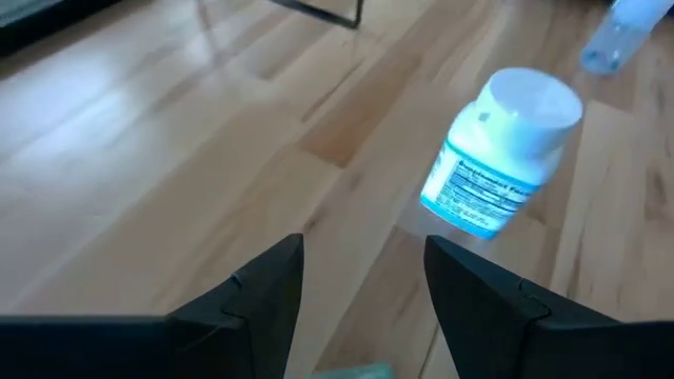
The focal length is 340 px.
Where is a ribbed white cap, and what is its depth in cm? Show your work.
Position in the image: (530, 106)
Endpoints: (487, 83), (564, 138)
Apparent size = √((564 - 487)² + (138 - 83)²) = 95 px
Physical size ≈ 3.8 cm
Depth = focal length · physical size / apparent size = 340 · 3.8 / 95 = 13.6 cm
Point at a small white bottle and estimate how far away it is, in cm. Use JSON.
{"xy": [499, 156], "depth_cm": 14.8}
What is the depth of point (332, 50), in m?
0.290
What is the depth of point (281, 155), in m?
0.222
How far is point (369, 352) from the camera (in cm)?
15.9
